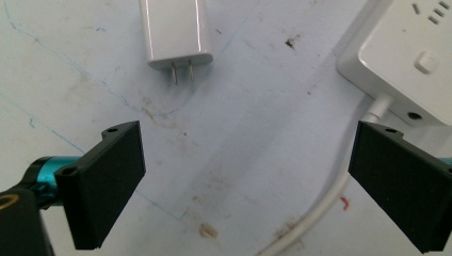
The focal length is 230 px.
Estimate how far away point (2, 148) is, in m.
0.184
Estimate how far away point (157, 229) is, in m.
0.184
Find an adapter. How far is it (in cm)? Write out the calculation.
Position in the image: (175, 33)
Endpoints: (145, 41), (208, 32)
Apparent span = √((208 − 145)² + (41 − 32)²) = 64 px
Actual span ≈ 4.4 cm
Distance = focal length × actual span ÷ apparent span = 230 × 4.4 ÷ 64 = 15.8 cm
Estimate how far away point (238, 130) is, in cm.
18.5
